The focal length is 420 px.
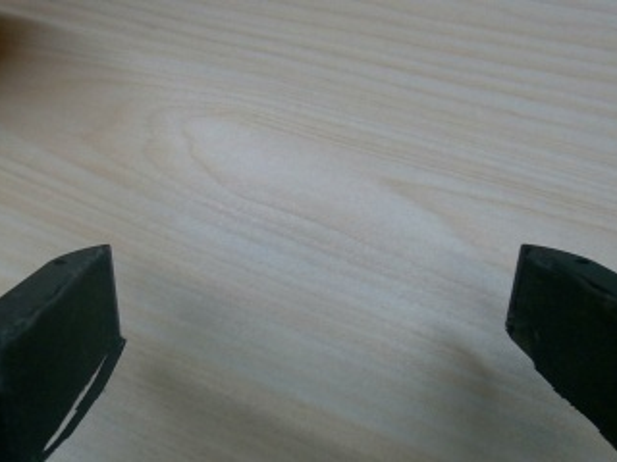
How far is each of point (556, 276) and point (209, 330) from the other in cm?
7.8

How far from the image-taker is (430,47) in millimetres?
163

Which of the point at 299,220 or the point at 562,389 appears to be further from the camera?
the point at 299,220

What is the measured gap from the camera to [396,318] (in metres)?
0.112

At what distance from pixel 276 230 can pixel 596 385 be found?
0.263ft

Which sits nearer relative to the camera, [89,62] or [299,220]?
[299,220]

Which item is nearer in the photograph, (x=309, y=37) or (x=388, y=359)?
(x=388, y=359)

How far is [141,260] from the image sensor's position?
0.380ft

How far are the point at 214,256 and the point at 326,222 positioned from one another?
3.4 cm

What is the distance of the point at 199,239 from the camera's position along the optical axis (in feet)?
0.394

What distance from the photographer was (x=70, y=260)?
2.68 inches

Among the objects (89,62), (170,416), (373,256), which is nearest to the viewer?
(170,416)

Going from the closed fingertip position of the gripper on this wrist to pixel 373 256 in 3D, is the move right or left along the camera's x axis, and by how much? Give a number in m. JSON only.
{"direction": "right", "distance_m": 0.018}

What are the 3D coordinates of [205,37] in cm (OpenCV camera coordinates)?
(-4.1, -7.6, 16.2)

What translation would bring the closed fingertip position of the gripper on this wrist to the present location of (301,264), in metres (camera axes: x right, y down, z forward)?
(-0.002, 0.003, 0.005)

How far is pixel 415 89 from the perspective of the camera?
0.498 feet

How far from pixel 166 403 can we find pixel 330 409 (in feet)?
0.129

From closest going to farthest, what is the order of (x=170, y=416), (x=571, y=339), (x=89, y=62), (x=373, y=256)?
(x=571, y=339)
(x=170, y=416)
(x=373, y=256)
(x=89, y=62)

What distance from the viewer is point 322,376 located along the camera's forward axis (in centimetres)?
10.4

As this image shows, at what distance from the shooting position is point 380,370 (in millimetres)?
105

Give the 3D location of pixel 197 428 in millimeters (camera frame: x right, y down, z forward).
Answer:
(-26, 46, 96)

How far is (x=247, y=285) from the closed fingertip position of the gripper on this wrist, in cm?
1.9

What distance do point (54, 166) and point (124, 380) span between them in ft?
0.247

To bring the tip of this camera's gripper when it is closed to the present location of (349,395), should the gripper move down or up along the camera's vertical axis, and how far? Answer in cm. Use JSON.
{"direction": "down", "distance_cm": 3.3}

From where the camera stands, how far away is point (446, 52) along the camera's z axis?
6.37 inches

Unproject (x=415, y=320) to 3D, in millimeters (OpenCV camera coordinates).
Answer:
(28, 23, 112)
